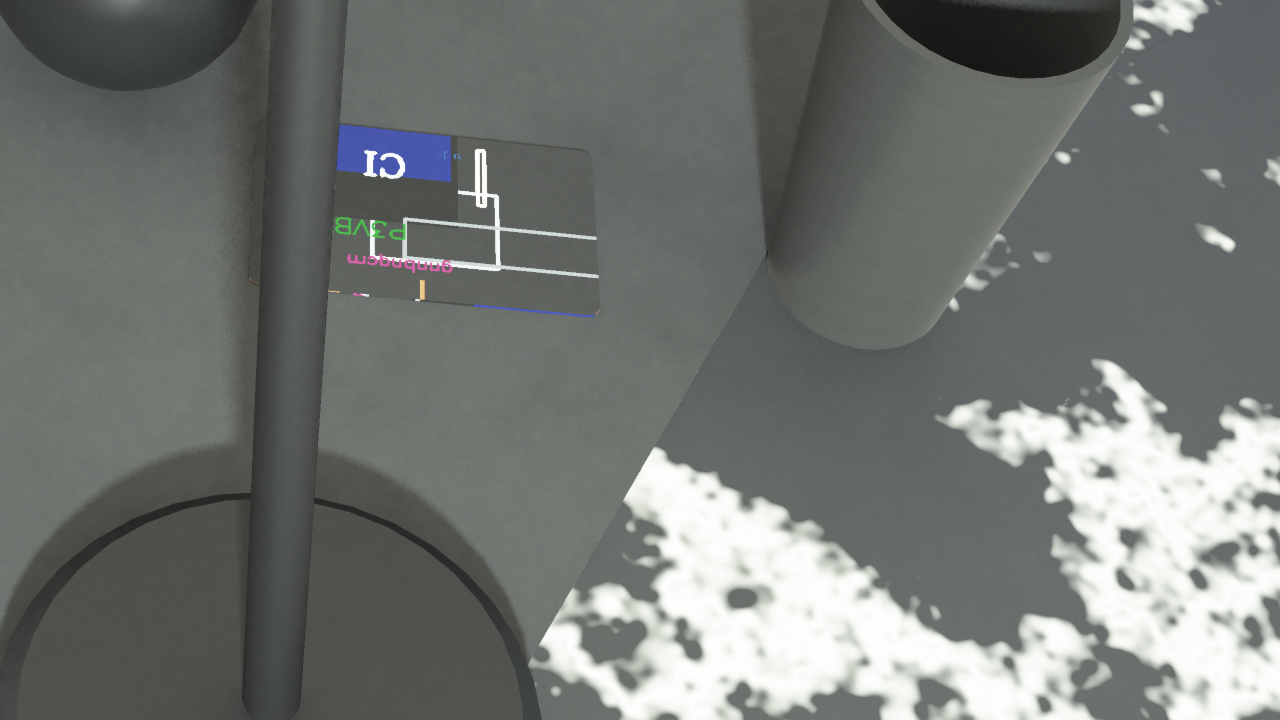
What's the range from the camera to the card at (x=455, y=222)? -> About 63.5 centimeters.
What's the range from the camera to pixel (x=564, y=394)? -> About 61.1 centimeters.
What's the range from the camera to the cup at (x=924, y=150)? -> About 57.3 centimeters.
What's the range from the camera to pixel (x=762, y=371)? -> About 63.0 centimeters.
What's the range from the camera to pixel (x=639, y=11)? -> About 69.6 centimeters.
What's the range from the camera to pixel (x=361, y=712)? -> About 52.7 centimeters.
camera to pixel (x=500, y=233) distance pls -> About 63.6 centimeters.
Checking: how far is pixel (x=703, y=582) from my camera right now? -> About 58.8 centimeters.
